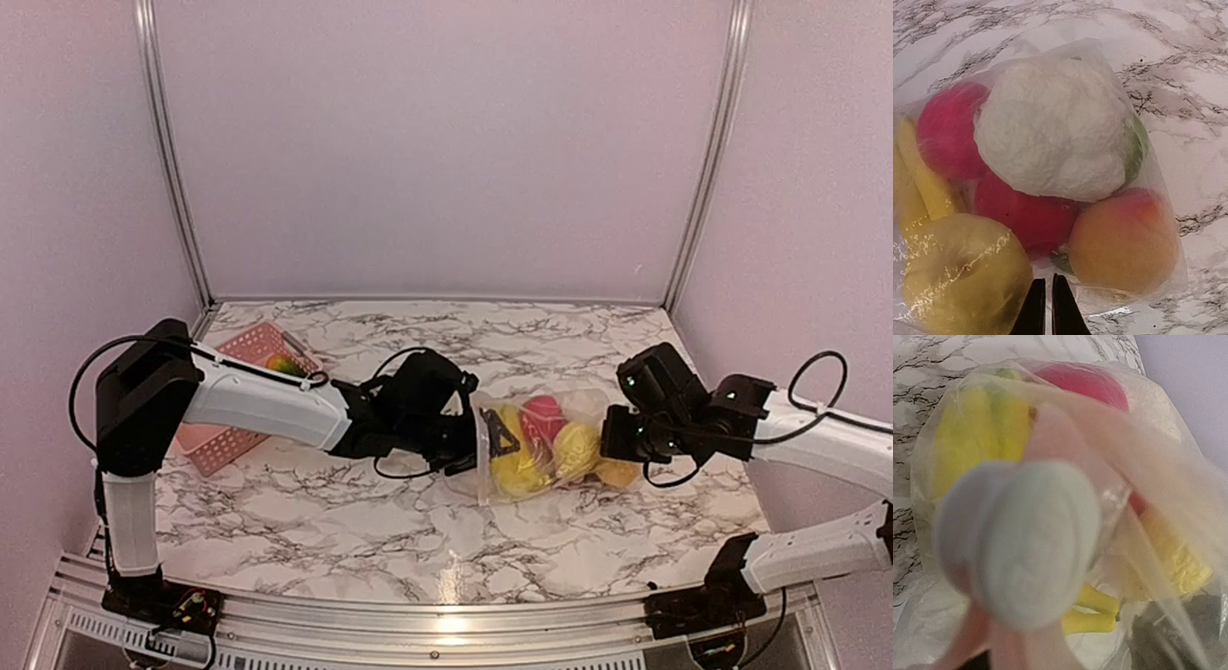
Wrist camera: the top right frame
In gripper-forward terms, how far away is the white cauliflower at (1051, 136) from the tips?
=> 6 cm.
